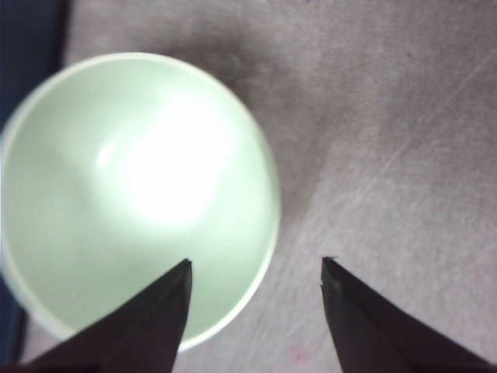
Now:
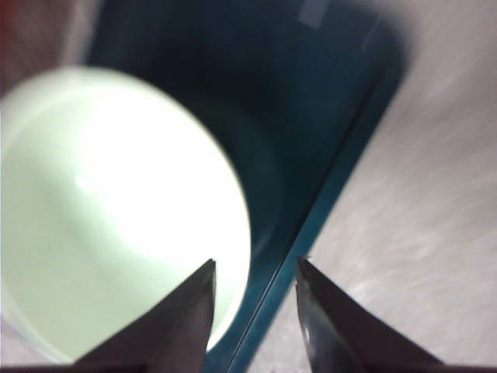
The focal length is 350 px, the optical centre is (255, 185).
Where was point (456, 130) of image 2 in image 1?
[116, 25]
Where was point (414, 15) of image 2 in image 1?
out of view
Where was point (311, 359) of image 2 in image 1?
on the gripper
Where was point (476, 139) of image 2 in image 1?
[134, 27]
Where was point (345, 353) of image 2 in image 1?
on the gripper
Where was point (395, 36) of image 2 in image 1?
out of view
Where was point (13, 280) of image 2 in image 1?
out of view
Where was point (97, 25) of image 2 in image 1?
out of view
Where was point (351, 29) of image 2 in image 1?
out of view
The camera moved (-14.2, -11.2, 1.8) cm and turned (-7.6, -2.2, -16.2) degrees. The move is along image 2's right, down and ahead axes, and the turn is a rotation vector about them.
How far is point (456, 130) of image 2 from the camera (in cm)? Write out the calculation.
Match in image 1: (116, 25)
Lens distortion: small
With the camera's turn undone = (116, 25) rotated by (7.6, 2.2, 16.2) degrees = (181, -66)
Disparity in x = 181 - 456 = -275 px
Pixels from centre = 181 - 255 = -74 px
Depth = (focal length * move right - pixels from centre * move ahead) / disparity = (350 * (-14.2) - (-74) * 1.8) / (-275) = (-4970 - (-133.2)) / (-275) = -4836.8 / (-275) = 17.6 cm
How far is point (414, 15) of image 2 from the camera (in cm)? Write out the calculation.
Match in image 1: out of view, so can't triangulate
Estimated depth: about 17.2 cm
